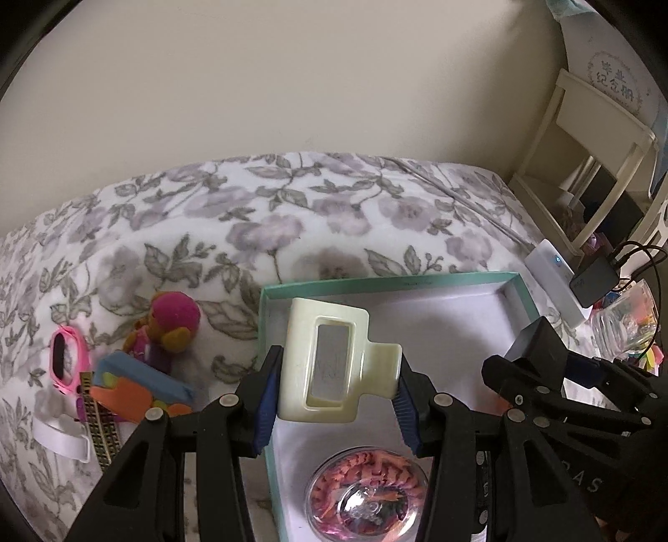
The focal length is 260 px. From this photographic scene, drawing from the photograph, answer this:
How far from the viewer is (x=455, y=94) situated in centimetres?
28.5

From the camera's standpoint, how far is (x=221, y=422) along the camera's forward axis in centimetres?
6.4

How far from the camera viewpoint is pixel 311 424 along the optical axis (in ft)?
0.479

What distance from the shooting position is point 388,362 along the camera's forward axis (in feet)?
0.326

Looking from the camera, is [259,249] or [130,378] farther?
[259,249]

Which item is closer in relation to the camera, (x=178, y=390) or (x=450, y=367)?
(x=178, y=390)

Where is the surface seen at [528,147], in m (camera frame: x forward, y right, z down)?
(0.352, 0.402, -0.287)

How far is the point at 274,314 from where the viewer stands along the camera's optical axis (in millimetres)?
179

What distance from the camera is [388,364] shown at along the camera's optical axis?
0.099 m

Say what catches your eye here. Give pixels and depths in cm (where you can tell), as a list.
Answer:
- floral blanket [251, 217]: 23.9 cm
- cream plastic clip [334, 359]: 10.2 cm
- pink watch [67, 359]
- magenta hat [177, 310]: 14.6 cm
- shallow teal box [418, 278]: 18.5 cm

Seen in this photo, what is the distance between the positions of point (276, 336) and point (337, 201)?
161mm

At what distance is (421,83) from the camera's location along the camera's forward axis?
271 millimetres

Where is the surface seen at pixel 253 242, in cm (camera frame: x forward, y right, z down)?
(22.1, -7.1, -3.9)

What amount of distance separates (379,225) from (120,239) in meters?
0.287

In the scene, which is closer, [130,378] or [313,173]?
[130,378]

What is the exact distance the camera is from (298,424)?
145mm

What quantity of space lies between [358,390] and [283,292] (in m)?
0.090

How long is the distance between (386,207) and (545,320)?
0.192 metres
